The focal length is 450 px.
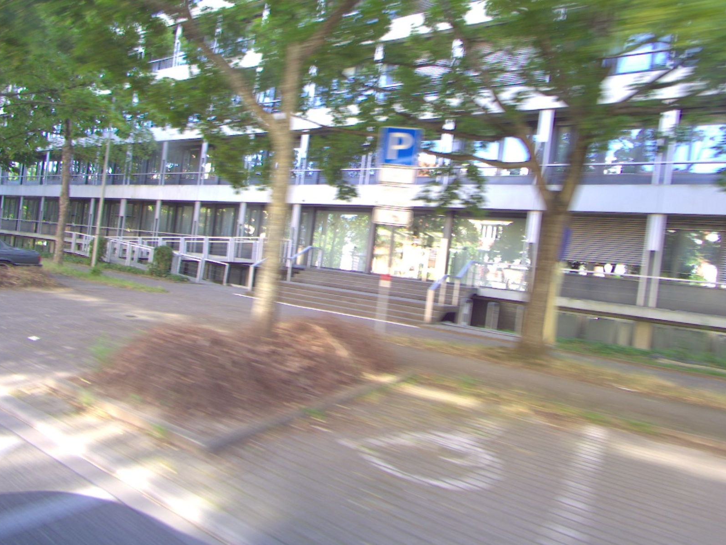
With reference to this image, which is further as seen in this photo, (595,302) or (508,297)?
(508,297)

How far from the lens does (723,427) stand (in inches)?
212

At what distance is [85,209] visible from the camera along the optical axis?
35.0m

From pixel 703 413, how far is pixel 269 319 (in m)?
5.93

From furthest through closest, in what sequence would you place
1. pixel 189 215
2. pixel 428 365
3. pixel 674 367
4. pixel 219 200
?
pixel 189 215, pixel 219 200, pixel 674 367, pixel 428 365

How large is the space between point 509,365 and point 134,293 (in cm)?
1115

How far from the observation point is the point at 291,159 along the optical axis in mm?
5574

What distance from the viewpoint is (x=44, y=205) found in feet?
119

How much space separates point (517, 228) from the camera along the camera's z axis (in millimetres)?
18120

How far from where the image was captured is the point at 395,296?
16700 millimetres

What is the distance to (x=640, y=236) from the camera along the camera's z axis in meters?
15.4

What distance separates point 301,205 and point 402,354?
16354 millimetres

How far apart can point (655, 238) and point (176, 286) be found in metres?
17.0

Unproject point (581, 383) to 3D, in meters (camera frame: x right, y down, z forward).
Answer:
(3.47, 1.69, 7.03)

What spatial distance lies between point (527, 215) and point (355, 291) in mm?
7350

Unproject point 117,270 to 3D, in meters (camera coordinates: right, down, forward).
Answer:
(-11.65, -0.10, 21.38)

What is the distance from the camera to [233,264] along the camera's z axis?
22.8m

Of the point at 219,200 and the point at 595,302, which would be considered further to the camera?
the point at 219,200

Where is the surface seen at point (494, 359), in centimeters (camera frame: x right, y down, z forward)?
(239, 153, 807)

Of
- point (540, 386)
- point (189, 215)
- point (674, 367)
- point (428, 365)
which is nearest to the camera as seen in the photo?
point (540, 386)

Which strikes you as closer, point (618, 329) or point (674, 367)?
point (674, 367)

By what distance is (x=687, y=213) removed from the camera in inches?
542

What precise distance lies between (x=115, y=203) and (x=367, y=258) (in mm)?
21942
